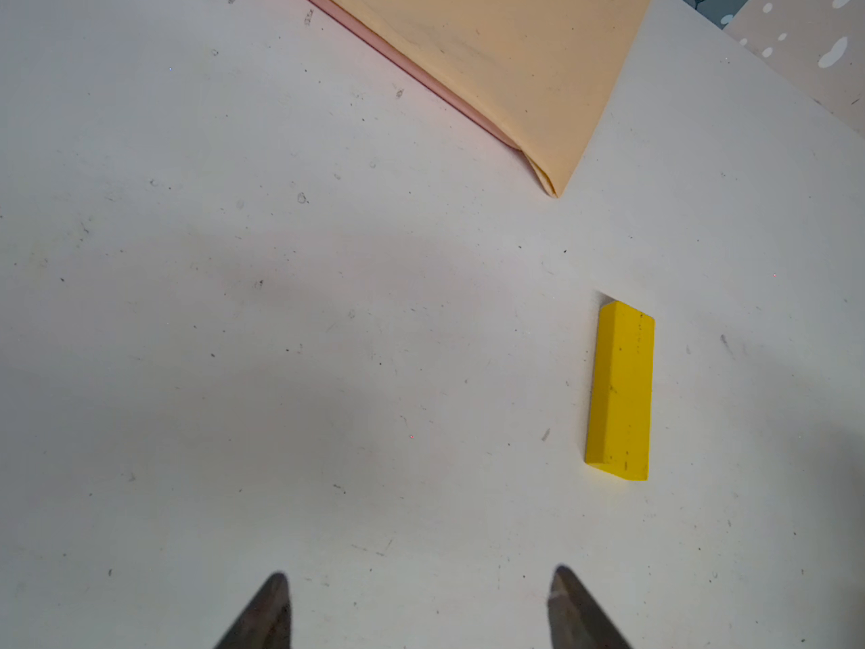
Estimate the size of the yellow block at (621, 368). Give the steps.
Real size: about 9.2 cm
Edges: (615, 475), (625, 304)
Apparent size = sqrt((625 - 615)^2 + (475 - 304)^2) = 171 px
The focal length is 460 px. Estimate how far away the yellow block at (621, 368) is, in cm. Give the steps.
Depth = focal length * real size / apparent size = 460 * 9.2 / 171 = 24.7 cm
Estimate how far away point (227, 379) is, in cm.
19.1
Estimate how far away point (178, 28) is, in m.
0.23
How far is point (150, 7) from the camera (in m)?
0.22
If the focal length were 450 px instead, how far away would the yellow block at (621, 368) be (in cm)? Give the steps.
Depth = focal length * real size / apparent size = 450 * 9.2 / 171 = 24.2 cm
